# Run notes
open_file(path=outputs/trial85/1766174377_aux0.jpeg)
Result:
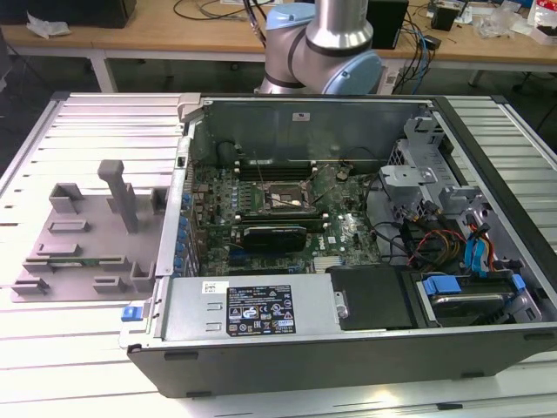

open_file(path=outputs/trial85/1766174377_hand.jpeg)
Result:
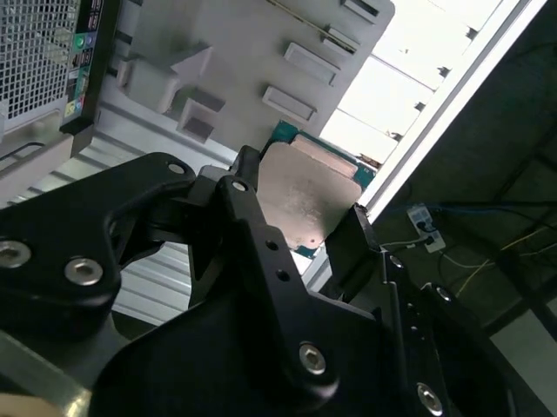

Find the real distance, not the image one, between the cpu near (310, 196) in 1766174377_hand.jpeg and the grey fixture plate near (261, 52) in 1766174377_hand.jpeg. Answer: Around 25.5 cm.
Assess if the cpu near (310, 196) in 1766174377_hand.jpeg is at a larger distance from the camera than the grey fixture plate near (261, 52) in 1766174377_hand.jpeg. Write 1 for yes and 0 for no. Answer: 0
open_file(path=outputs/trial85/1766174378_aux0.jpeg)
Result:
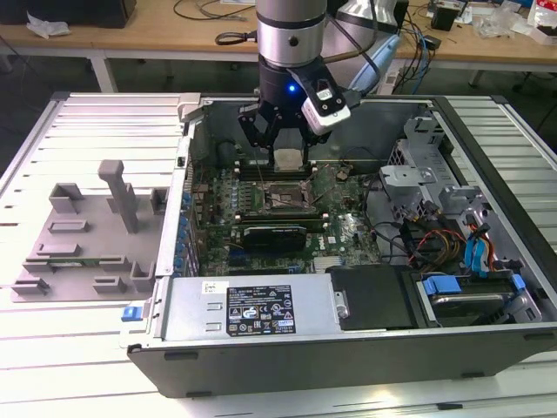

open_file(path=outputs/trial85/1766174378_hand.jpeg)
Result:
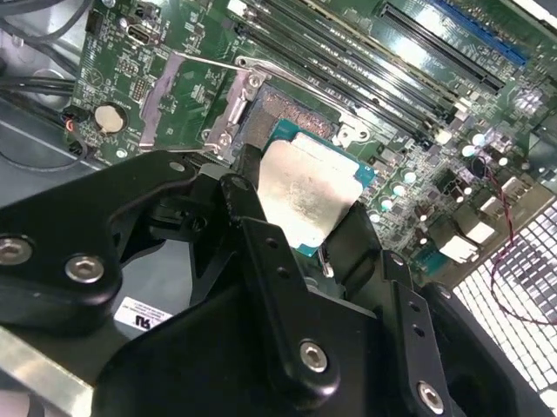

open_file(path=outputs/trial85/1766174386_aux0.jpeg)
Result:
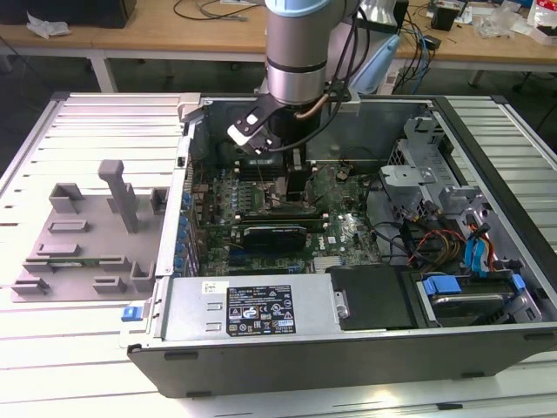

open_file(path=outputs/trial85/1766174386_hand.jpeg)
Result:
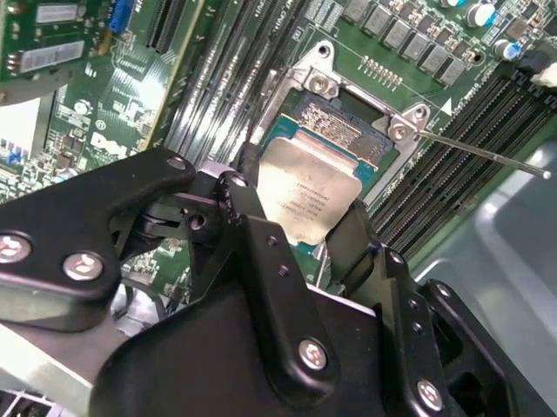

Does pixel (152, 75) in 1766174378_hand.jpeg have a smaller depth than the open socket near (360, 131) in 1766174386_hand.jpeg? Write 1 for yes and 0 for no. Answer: 0
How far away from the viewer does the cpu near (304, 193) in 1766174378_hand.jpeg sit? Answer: Around 14.2 cm.
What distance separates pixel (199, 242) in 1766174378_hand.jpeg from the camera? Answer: Around 10.8 cm.
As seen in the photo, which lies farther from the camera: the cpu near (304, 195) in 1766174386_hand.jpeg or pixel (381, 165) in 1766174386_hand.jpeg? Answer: Pixel (381, 165) in 1766174386_hand.jpeg.
